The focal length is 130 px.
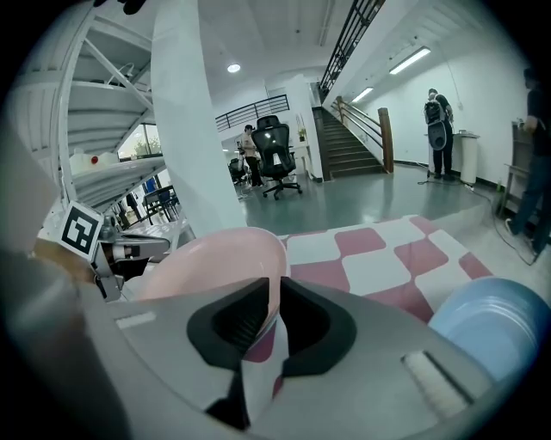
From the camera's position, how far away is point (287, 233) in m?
1.04

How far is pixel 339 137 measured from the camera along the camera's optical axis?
303.9cm

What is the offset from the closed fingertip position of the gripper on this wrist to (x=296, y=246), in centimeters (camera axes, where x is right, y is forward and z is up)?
(4.5, 13.1, -0.8)

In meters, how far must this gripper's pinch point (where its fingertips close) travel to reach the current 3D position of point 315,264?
0.11

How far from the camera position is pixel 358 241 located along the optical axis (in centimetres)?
20.5

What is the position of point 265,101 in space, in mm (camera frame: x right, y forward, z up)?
(-502, 4885, 5178)

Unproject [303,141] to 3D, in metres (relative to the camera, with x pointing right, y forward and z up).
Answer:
(0.584, 2.571, 1.571)

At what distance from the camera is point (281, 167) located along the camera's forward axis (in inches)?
68.59

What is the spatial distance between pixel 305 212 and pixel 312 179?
1.66m

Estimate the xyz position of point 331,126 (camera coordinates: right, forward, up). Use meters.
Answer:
(1.748, 3.528, 2.795)

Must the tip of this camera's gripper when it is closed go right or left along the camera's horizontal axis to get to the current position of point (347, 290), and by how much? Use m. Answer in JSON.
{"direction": "right", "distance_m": 0.094}

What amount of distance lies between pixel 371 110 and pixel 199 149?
5.43 metres

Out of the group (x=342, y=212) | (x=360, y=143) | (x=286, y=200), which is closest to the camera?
(x=342, y=212)

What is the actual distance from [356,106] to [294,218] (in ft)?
18.45

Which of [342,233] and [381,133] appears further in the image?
[381,133]

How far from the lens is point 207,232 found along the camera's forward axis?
638 millimetres

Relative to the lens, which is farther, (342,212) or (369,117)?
(369,117)

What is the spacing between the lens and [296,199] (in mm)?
1736

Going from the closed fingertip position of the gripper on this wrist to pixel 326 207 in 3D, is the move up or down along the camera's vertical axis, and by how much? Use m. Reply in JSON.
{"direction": "up", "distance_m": 0.118}

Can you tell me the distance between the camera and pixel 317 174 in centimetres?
242.7

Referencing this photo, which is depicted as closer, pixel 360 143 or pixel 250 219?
pixel 250 219

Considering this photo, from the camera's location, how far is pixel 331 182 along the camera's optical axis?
6.991 ft

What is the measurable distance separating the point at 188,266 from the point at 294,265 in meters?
0.16

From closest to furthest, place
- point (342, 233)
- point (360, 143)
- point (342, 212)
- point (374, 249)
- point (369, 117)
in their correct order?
point (374, 249) < point (342, 233) < point (342, 212) < point (369, 117) < point (360, 143)

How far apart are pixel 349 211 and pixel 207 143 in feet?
3.97

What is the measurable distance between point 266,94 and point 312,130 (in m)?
4.95

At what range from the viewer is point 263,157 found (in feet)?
5.72
